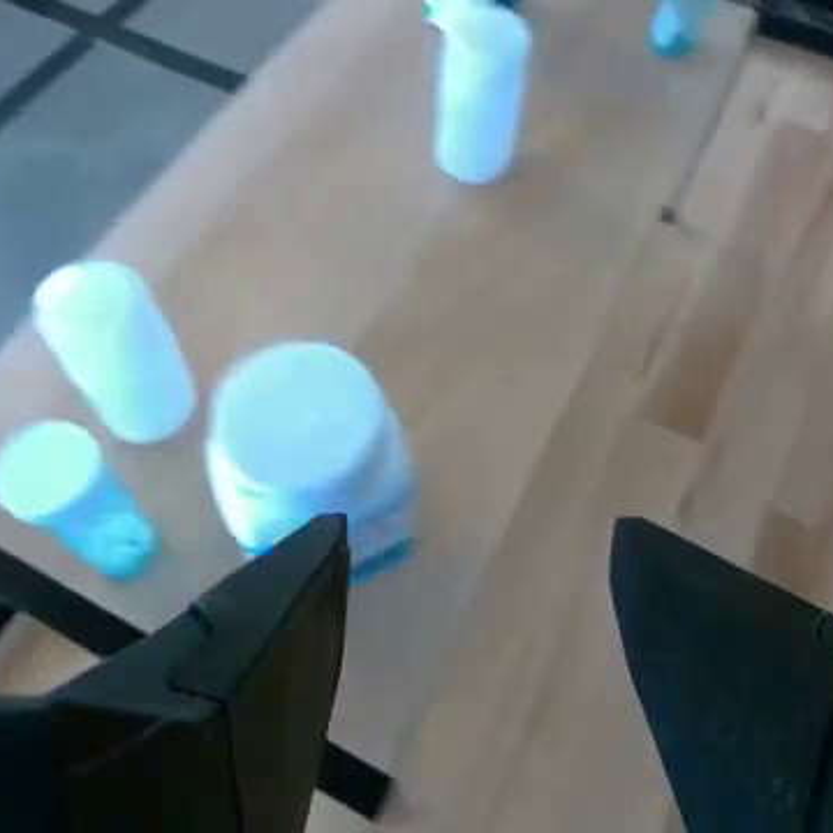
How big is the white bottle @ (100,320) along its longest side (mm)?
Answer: 63 mm
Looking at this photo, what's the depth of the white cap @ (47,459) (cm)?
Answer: 18.7 cm
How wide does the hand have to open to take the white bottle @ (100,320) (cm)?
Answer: 3.5 cm
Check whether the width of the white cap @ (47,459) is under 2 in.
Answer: yep
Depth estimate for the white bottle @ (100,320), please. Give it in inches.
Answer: 8.3 in
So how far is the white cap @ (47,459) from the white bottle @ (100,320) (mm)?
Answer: 44 mm
